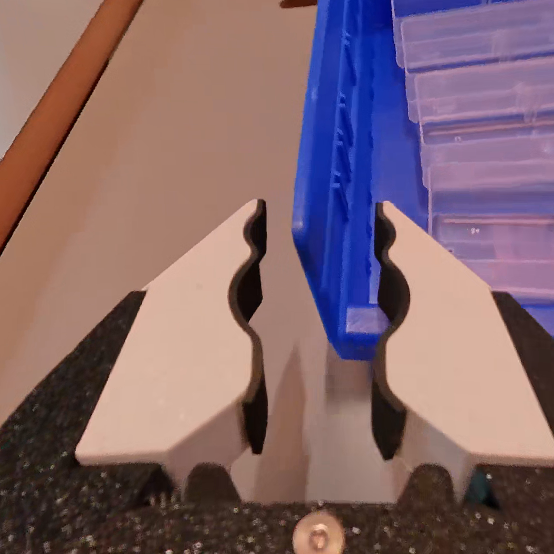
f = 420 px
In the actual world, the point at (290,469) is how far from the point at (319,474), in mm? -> 13 millimeters
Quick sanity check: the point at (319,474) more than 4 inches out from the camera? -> Yes
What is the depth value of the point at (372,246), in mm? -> 224 millimeters
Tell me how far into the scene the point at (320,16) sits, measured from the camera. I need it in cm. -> 17.6 centimeters
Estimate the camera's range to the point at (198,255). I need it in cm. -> 10.9 centimeters
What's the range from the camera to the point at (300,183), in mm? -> 135 millimeters
